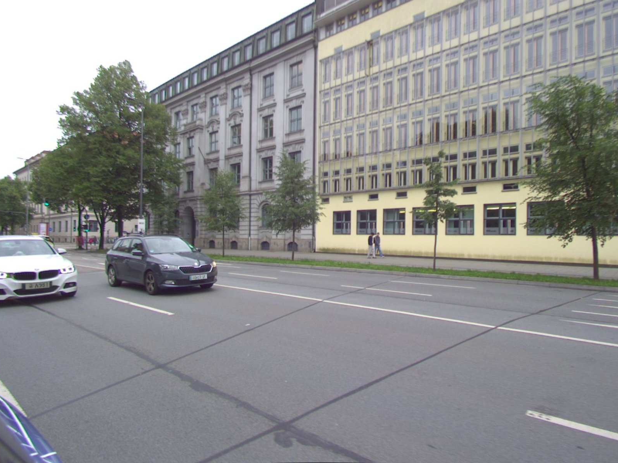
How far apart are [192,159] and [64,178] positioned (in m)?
14.3

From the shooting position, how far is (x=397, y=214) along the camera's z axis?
28740 mm

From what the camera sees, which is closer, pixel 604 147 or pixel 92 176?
pixel 604 147

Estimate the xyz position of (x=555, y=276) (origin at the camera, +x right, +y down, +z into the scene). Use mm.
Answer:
(8967, 1578, 13685)

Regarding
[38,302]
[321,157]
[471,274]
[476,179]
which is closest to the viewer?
[38,302]

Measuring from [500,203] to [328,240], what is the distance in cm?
1368

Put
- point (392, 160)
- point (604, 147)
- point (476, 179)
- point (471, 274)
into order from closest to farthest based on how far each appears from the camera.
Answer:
point (604, 147) < point (471, 274) < point (476, 179) < point (392, 160)

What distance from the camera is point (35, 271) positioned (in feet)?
30.8

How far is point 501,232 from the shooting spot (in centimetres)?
2314

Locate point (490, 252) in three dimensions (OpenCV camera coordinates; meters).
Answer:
(11.31, 1.25, 23.59)

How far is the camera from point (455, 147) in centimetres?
2521

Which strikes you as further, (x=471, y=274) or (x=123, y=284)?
(x=471, y=274)

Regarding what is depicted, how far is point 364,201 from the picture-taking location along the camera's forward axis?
1192 inches

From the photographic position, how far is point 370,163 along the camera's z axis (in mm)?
29609

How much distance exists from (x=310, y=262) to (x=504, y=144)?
1390cm

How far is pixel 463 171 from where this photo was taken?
2494 centimetres

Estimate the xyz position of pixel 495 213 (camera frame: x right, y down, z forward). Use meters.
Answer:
(13.93, -1.28, 28.25)

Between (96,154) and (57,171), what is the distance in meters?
4.33

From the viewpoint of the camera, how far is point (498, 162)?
23106 millimetres

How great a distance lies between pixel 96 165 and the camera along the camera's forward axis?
123ft

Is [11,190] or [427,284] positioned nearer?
[427,284]

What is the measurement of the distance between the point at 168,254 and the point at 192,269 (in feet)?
2.92

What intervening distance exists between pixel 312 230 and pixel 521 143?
1780cm
